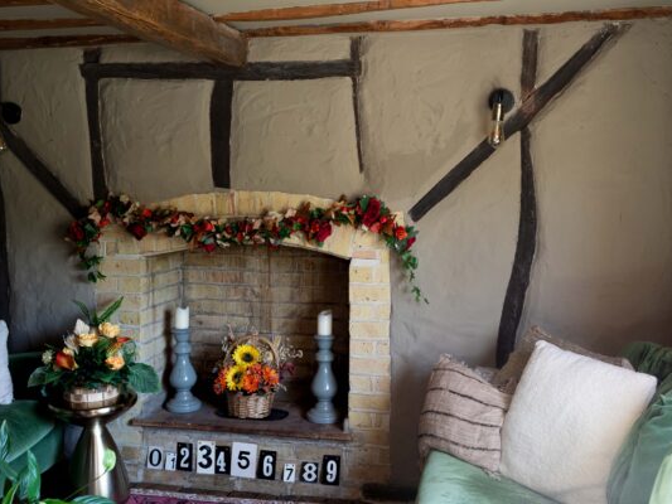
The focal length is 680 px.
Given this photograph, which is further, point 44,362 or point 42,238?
point 42,238

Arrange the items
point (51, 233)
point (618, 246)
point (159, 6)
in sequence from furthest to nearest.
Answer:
1. point (51, 233)
2. point (618, 246)
3. point (159, 6)

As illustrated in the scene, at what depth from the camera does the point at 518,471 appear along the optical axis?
7.66 feet

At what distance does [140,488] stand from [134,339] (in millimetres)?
731

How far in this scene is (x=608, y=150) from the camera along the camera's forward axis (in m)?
2.93

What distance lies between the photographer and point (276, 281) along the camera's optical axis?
3774 millimetres

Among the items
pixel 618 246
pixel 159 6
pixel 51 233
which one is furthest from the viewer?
pixel 51 233

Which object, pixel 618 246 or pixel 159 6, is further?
pixel 618 246

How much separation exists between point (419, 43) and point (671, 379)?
1.73m

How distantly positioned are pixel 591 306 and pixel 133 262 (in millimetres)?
2192

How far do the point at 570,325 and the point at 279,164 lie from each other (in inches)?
59.6

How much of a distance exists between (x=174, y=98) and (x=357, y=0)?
3.60 ft

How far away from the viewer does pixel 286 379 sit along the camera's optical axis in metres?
3.82

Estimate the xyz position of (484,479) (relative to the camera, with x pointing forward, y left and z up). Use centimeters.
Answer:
(233, -51, -77)

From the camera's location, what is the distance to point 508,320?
3090mm

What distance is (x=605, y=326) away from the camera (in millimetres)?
2992

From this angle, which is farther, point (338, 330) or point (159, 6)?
point (338, 330)

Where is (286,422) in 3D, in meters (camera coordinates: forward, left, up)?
(3.36, 0.24, -0.84)

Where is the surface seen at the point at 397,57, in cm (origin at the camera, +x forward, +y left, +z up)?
(308, -28, 88)

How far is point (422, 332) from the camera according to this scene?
3183mm

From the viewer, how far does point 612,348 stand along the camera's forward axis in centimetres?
298

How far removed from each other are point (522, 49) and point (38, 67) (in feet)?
7.72

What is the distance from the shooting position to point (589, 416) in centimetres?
222
